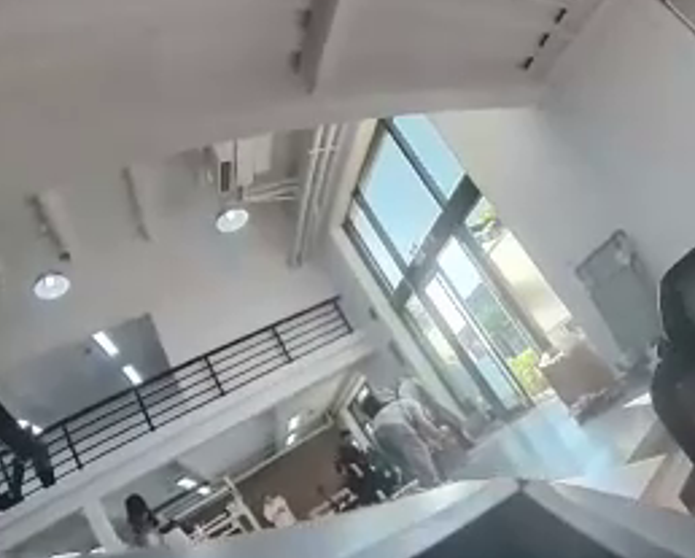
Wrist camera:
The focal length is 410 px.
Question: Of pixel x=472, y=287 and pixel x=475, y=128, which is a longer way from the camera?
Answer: pixel x=472, y=287

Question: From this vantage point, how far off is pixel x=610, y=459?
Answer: about 6.3 ft

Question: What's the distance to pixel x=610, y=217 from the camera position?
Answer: about 9.0 ft

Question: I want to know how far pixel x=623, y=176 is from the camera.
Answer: about 8.3 ft

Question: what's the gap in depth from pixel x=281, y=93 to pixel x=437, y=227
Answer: about 10.4 ft

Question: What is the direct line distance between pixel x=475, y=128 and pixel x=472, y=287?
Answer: about 7.0 ft

